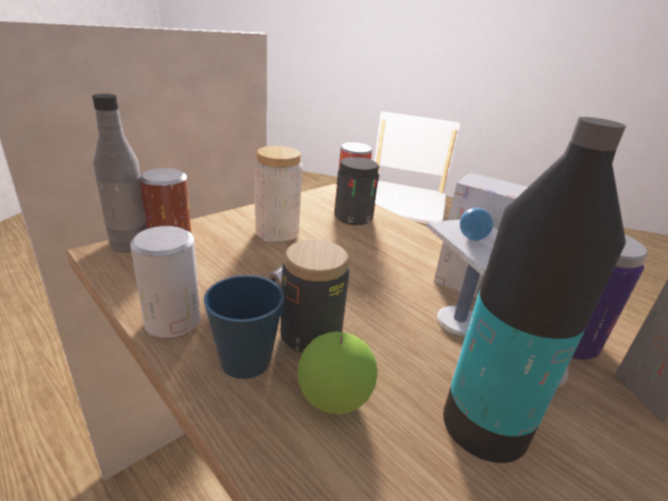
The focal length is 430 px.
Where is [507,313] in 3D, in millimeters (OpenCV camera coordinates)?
(138, 50, 336)

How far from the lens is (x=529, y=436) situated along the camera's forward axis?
0.394 m

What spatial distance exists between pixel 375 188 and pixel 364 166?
46mm

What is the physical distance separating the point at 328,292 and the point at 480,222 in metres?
0.197

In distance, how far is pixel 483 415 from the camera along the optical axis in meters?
0.386

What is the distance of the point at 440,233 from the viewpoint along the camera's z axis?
53.4 centimetres

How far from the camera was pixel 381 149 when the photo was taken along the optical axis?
93.68 inches

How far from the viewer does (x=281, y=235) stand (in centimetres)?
73.3

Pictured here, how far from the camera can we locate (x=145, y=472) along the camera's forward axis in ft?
4.400

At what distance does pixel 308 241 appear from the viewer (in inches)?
19.93

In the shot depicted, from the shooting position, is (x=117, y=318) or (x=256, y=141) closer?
(x=117, y=318)

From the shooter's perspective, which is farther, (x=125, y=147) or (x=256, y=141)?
(x=256, y=141)

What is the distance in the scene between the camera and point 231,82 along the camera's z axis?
105.4cm

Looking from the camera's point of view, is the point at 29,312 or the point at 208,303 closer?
the point at 208,303

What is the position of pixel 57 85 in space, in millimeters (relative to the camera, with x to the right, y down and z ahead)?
(-526, -315, 820)

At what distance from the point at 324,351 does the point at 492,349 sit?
0.154 m

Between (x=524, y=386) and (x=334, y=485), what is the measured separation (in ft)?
0.607
